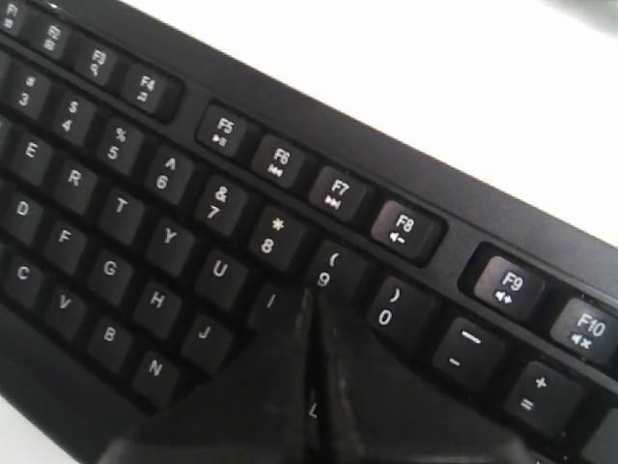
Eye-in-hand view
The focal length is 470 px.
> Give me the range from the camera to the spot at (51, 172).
156 mm.
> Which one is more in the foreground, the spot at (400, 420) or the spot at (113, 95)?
The spot at (400, 420).
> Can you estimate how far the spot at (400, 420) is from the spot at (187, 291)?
96 mm.
